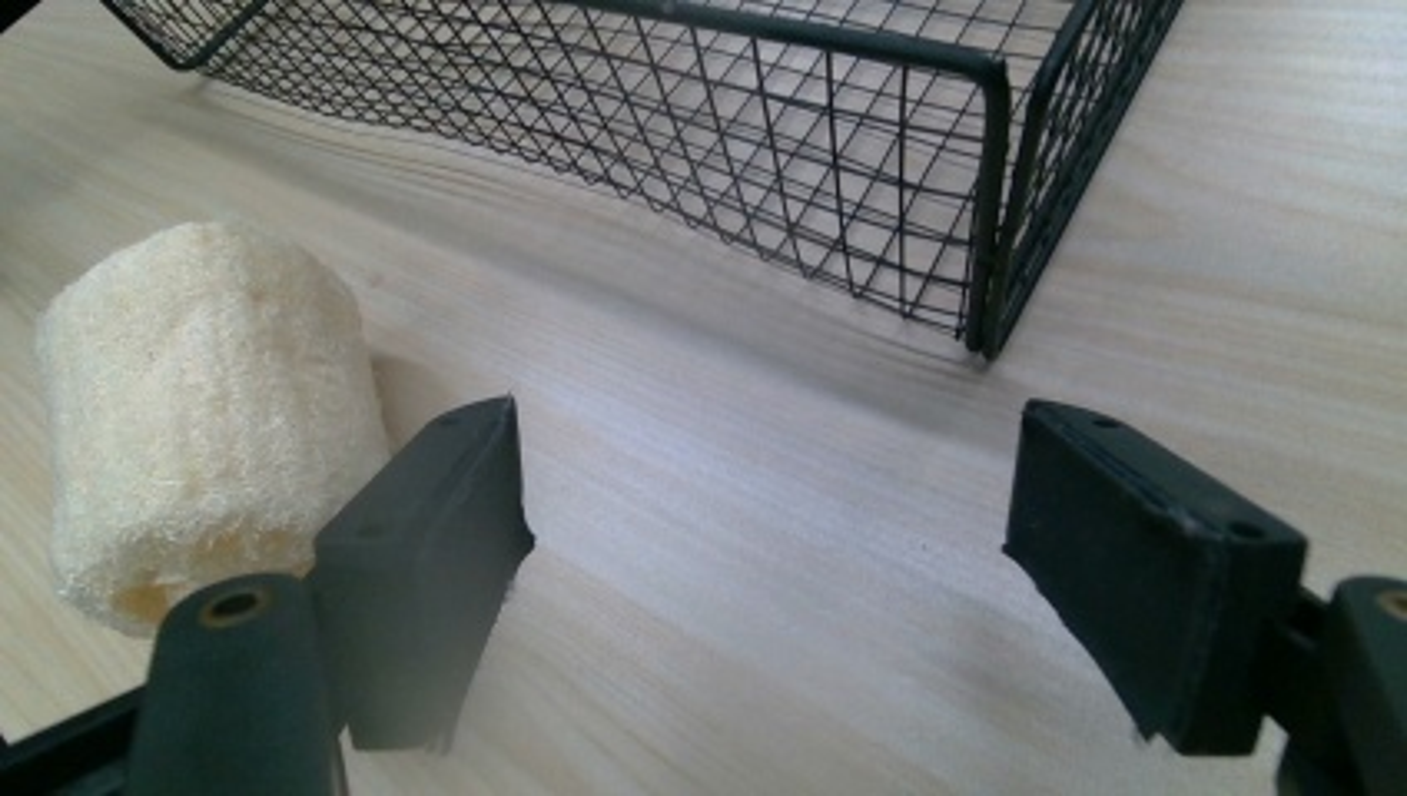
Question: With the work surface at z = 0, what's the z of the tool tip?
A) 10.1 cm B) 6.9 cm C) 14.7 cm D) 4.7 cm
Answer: D

